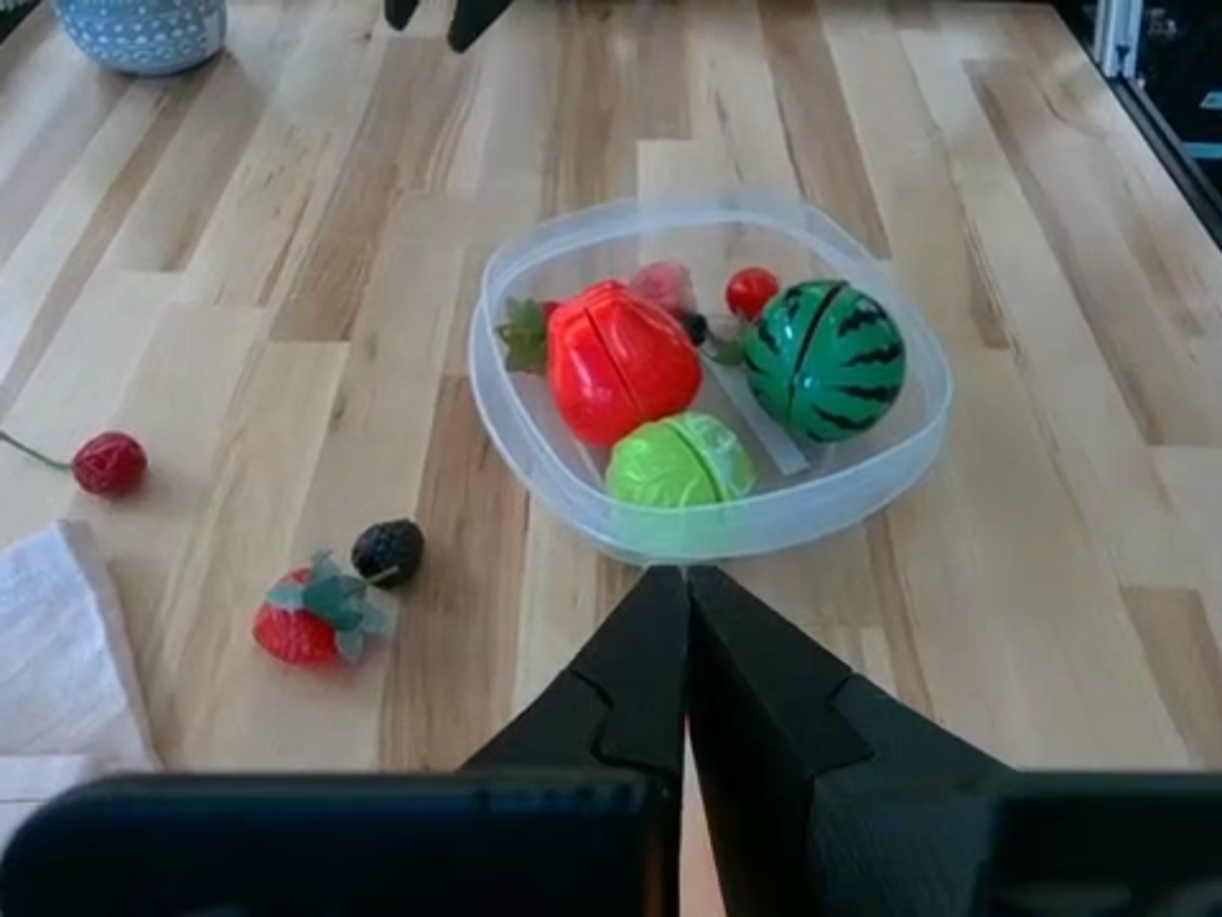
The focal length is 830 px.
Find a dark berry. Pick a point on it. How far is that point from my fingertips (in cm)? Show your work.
Where the fingertips would meet: pixel (699, 614), depth ~ 11.0 cm
Dark berry: pixel (390, 546), depth ~ 29.1 cm
Ahead = object depth - fingertip depth = 29.1 - 11.0 = 18.1 cm
Right of the fingertips ~ -9.2 cm
Down from the fingertips ~ 0.8 cm
Total distance = sqrt(ahead**2 + right**2 + down**2) = sqrt(18.1**2 + (-9.2)**2 + 0.8**2) = 20.3 cm
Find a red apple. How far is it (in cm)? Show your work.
Pixel: (622, 360)
Edges: (551, 391), (678, 326)
Size in the image = sqrt((678 - 551)**2 + (391 - 326)**2) = 143 px
Actual size ~ 5.4 cm
Distance = focal length * actual size / size in the image = 830 * 5.4 / 143 = 31.3 cm
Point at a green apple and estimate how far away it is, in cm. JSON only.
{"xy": [681, 464], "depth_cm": 28.2}
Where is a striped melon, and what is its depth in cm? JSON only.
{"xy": [826, 360], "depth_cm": 29.7}
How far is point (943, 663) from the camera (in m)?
0.292
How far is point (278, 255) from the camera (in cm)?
41.4
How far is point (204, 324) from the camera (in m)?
0.382
